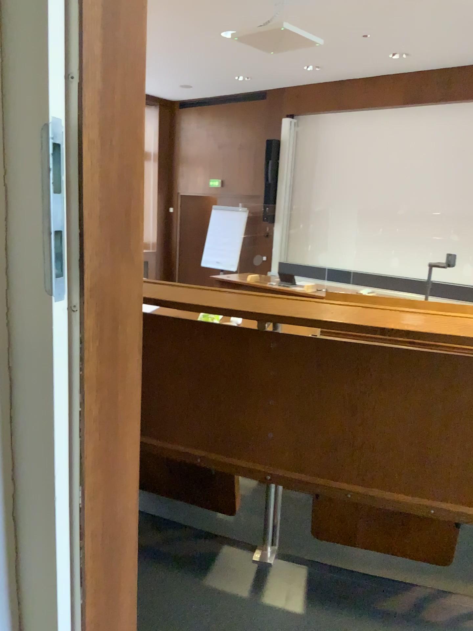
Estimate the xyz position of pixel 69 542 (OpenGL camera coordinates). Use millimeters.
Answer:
(-170, -238, -537)

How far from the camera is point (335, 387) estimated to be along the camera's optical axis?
4.48 ft

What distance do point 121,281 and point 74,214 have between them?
0.10 metres

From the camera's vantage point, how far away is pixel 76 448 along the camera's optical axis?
0.52 meters

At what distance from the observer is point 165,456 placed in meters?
1.61

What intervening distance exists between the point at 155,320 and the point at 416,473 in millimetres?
807

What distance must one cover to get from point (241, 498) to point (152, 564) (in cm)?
87

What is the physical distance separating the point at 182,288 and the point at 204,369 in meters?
0.26

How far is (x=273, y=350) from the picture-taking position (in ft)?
4.58

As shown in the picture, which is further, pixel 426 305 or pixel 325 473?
pixel 325 473

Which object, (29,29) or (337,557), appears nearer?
(29,29)

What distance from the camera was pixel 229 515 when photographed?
1.89 metres

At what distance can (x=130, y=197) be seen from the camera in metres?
0.55

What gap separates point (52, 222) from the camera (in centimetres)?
48

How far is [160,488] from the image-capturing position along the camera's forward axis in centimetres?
177

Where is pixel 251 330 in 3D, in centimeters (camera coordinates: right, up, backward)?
(4, -6, -138)

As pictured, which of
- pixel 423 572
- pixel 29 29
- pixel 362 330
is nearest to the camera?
pixel 29 29

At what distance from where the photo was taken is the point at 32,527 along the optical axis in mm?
533

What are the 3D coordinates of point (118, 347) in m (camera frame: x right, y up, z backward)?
(-0.13, -0.04, -0.57)

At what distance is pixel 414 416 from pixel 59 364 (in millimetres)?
1050

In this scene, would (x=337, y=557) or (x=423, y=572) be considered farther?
(x=337, y=557)

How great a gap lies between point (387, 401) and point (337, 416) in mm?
134

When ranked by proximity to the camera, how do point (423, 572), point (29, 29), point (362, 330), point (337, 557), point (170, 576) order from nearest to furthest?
point (29, 29) < point (362, 330) < point (170, 576) < point (423, 572) < point (337, 557)
